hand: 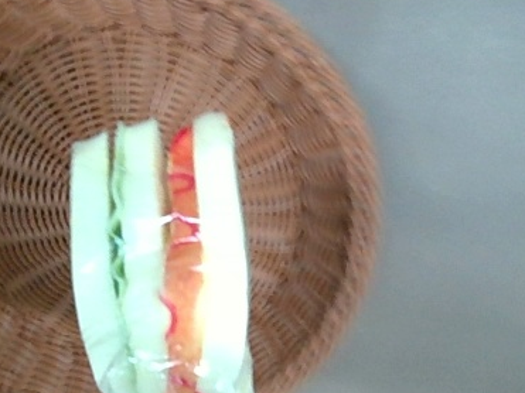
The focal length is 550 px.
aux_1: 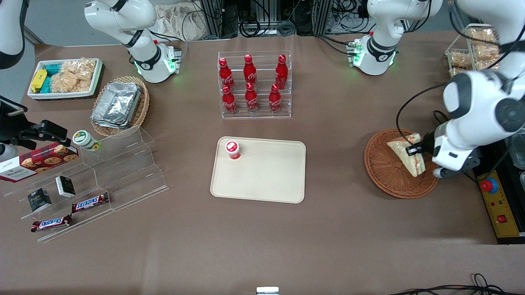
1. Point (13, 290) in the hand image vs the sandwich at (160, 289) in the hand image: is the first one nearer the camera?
No.
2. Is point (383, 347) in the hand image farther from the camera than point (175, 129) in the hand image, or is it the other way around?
point (383, 347) in the hand image
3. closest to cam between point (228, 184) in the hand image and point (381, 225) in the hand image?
point (228, 184) in the hand image
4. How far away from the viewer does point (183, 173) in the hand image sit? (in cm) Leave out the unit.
12.0
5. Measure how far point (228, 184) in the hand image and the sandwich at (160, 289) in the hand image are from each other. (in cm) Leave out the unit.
2.7
